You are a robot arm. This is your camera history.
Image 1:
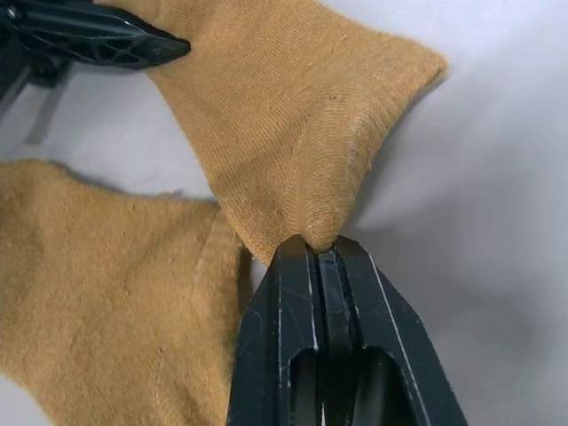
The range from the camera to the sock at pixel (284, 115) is 115 mm.
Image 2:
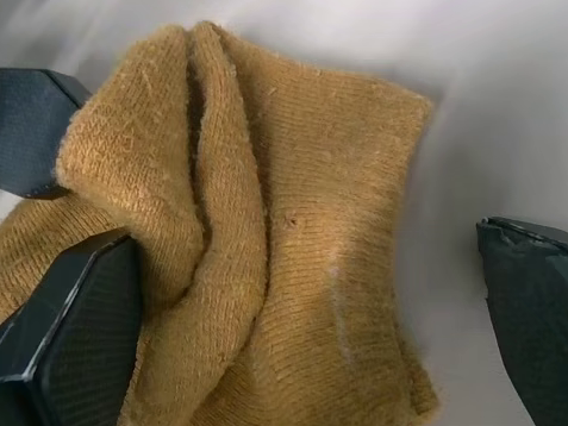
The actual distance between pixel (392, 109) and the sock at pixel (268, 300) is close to 46 mm.
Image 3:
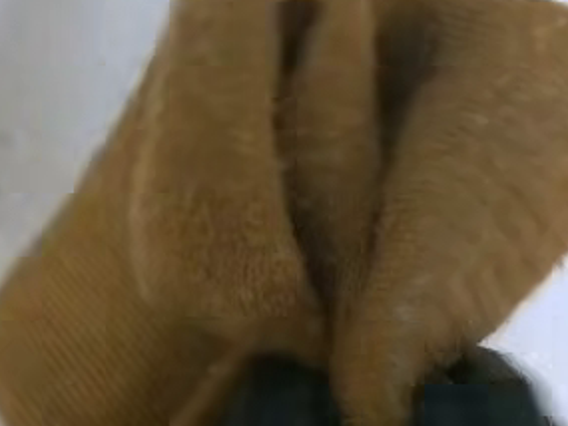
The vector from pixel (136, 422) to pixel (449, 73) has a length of 51 mm.
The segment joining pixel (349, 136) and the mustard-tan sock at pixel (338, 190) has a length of 6 mm.
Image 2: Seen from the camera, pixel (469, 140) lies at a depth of 105 mm.
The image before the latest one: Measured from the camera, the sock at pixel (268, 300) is 91 mm away.
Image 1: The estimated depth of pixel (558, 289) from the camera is 92 mm.
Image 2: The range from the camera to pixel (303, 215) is 93 mm.
